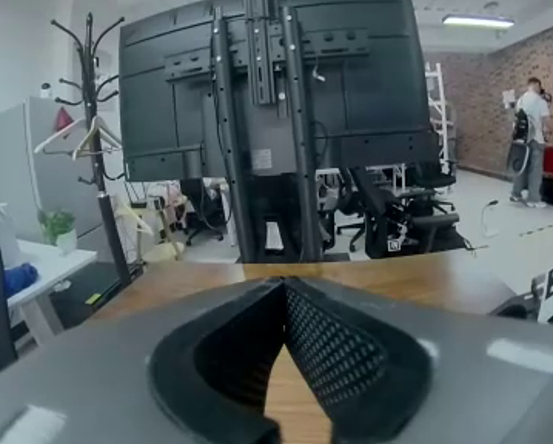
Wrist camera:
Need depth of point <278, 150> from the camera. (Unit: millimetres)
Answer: 691 mm
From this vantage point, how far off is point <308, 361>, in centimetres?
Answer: 10.2 cm
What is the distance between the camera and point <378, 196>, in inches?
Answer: 50.7 in
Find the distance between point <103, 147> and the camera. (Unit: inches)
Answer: 35.5 in
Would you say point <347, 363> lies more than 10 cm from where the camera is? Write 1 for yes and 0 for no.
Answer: 0
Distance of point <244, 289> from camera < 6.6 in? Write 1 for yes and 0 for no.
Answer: 1
